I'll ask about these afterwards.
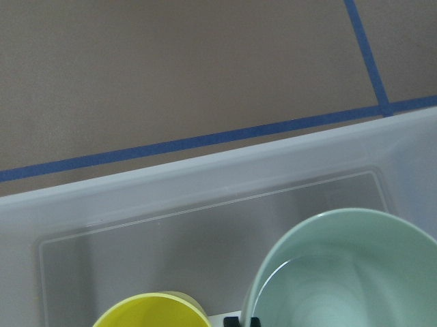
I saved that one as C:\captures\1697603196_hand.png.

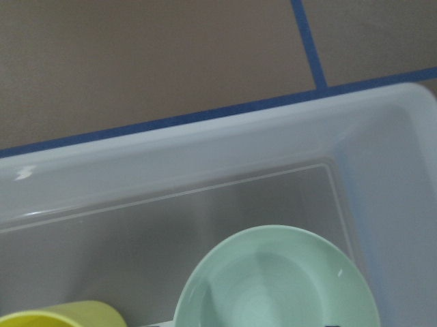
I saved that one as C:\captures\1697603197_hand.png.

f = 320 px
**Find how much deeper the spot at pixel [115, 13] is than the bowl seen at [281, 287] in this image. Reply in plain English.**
Behind the bowl seen at [281, 287], at a greater camera distance, sits the spot at pixel [115, 13], by 1.7 inches.

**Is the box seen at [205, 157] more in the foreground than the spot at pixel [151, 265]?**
yes

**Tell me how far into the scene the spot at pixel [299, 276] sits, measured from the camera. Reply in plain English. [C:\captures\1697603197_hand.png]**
The camera sees the spot at pixel [299, 276] at a depth of 9.2 inches.

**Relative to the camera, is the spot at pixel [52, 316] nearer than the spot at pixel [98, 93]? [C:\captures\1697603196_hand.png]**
yes

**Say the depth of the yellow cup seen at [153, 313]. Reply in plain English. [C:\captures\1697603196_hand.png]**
The distance from the camera to the yellow cup seen at [153, 313] is 9.3 inches.

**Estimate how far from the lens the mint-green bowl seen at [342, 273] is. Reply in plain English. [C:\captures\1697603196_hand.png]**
The photo places the mint-green bowl seen at [342, 273] at a depth of 8.5 inches.

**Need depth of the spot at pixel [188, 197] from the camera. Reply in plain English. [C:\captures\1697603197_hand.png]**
The camera sees the spot at pixel [188, 197] at a depth of 9.6 inches.

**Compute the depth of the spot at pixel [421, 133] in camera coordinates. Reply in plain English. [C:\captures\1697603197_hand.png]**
The depth at the spot at pixel [421, 133] is 6.6 inches.

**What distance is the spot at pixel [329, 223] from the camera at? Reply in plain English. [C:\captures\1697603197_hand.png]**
Along the camera's viewing axis, the spot at pixel [329, 223] is 9.8 inches out.

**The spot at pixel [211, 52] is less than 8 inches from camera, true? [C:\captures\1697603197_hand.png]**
no

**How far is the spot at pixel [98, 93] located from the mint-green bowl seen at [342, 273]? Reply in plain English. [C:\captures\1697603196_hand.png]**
The spot at pixel [98, 93] and the mint-green bowl seen at [342, 273] sit about 10.0 inches from each other.

